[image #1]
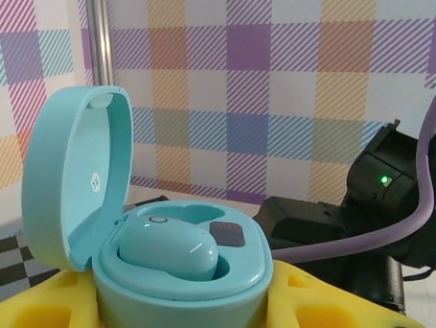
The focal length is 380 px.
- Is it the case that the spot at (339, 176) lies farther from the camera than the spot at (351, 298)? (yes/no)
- Yes
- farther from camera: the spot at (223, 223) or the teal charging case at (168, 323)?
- The spot at (223, 223)
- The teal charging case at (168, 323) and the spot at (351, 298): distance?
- 35 mm
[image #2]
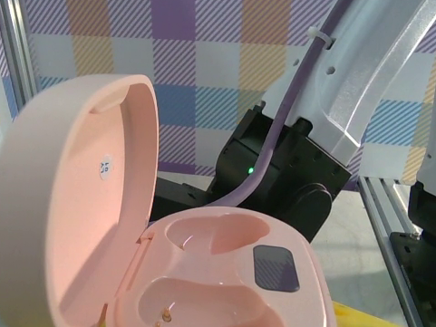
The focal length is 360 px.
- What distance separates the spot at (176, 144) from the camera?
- 799 mm
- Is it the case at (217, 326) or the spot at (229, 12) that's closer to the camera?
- The case at (217, 326)
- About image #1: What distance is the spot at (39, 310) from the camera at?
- 67 mm
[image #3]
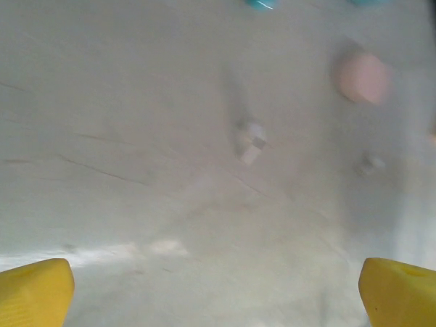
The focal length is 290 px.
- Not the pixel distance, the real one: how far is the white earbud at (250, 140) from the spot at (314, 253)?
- 166 mm
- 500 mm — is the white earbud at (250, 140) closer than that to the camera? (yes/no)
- Yes
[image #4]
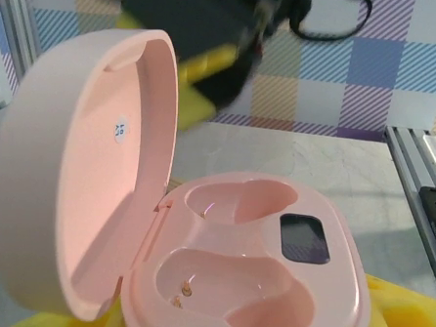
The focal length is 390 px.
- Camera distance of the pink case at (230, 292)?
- 66 mm
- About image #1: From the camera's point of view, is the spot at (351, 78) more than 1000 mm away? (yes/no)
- No
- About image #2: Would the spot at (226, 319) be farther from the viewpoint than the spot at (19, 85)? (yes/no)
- No
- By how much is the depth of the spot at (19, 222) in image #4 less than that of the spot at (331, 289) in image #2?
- 384 mm
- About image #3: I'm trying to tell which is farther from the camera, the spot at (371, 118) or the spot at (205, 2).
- The spot at (371, 118)
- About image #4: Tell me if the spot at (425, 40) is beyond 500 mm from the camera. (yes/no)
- Yes
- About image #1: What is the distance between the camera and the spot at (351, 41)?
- 677 mm
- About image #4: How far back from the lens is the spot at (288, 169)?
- 577 mm
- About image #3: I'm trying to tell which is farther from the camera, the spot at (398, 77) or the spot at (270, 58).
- The spot at (398, 77)
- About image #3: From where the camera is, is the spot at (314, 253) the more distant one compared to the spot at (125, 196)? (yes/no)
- Yes
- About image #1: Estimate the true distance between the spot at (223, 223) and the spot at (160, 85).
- 767 mm
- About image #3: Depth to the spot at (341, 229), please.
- 341 mm
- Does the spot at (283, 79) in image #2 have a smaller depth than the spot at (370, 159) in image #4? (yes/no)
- Yes
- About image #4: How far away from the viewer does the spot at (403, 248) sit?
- 433 mm
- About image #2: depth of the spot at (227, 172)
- 251 mm
